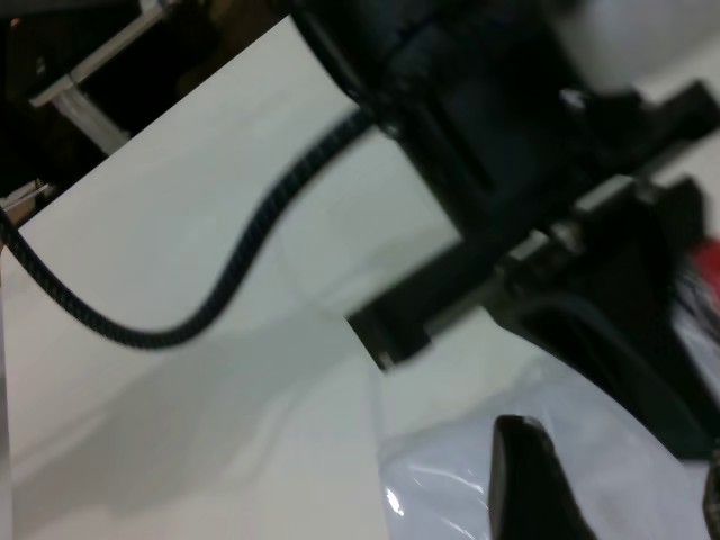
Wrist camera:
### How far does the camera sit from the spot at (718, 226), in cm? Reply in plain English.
The camera sees the spot at (718, 226) at a depth of 35 centimetres.

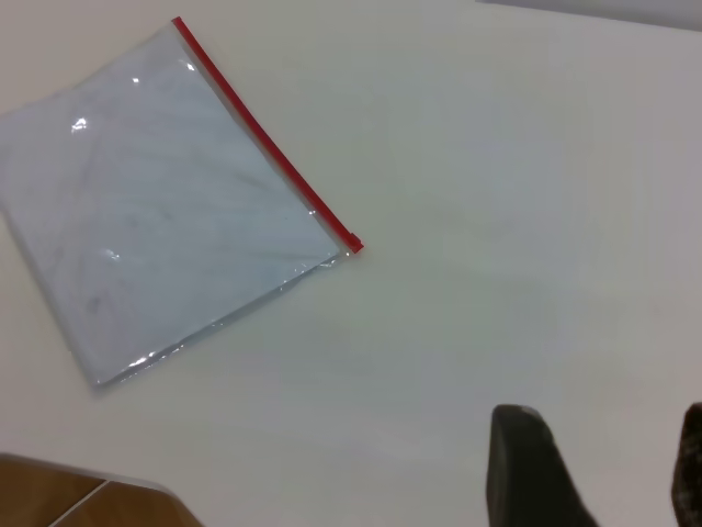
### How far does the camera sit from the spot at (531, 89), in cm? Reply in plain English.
The camera sees the spot at (531, 89) at a depth of 65 centimetres.

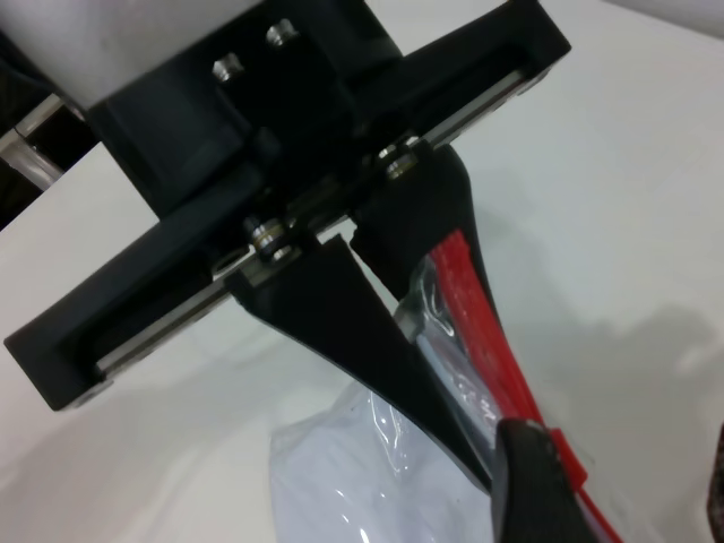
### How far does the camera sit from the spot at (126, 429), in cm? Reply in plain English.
The camera sees the spot at (126, 429) at a depth of 45 centimetres.

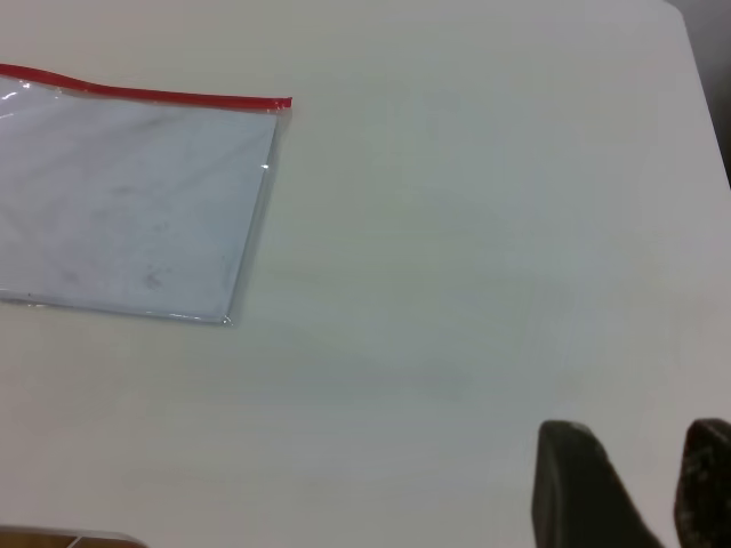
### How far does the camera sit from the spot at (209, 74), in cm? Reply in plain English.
The camera sees the spot at (209, 74) at a depth of 66 centimetres.

